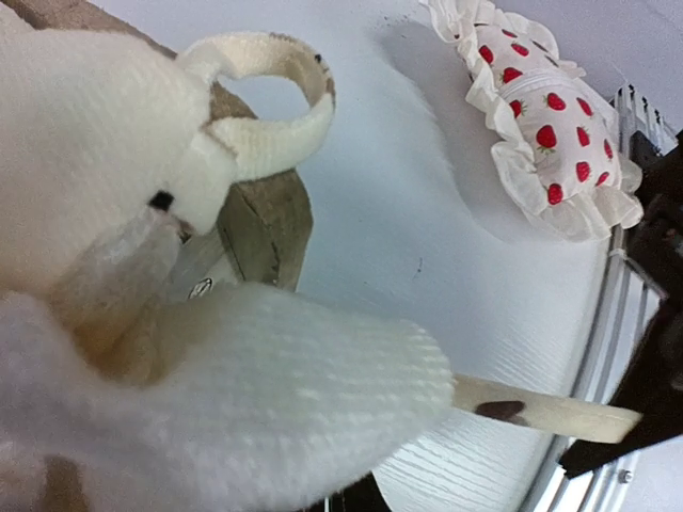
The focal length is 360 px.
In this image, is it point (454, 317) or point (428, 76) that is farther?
point (428, 76)

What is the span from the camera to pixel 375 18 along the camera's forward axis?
12.52 inches

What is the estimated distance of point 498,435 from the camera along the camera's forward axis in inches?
7.43

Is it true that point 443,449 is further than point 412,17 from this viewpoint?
No

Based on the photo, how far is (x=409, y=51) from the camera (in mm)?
304

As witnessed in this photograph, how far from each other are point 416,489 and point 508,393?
12.0 centimetres

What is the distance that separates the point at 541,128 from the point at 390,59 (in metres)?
0.148

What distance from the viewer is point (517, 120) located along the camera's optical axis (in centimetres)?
23.6

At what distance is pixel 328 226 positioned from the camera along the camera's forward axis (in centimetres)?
22.2

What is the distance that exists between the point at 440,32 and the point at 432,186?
124 mm

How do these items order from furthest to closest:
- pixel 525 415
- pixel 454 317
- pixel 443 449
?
1. pixel 454 317
2. pixel 443 449
3. pixel 525 415

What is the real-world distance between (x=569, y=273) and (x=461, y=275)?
10.4 centimetres

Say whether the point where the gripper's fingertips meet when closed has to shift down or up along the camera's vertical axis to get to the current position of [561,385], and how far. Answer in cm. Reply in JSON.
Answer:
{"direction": "down", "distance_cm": 4.2}

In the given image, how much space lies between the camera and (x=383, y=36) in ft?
1.006

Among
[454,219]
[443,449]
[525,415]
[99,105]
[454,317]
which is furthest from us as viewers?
[454,219]

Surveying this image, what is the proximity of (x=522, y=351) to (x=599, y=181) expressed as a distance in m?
0.154

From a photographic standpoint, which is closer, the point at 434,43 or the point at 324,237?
the point at 324,237

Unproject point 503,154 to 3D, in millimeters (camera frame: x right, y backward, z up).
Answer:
(113, -215, 63)

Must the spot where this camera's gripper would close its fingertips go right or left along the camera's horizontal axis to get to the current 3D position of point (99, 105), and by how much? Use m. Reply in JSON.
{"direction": "left", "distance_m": 0.043}

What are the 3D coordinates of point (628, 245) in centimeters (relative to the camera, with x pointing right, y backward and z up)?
(26.9, -25.3, 0.4)

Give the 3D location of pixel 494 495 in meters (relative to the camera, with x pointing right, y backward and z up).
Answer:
(0.101, -0.173, -0.152)

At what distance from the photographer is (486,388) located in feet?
0.316

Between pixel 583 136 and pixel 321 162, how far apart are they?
20.2 centimetres

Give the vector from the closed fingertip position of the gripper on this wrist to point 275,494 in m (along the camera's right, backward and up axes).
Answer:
(-0.009, 0.040, 0.010)

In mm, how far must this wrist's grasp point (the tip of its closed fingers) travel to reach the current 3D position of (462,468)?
138

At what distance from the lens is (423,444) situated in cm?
18.1

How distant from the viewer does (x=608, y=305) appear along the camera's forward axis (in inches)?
9.11
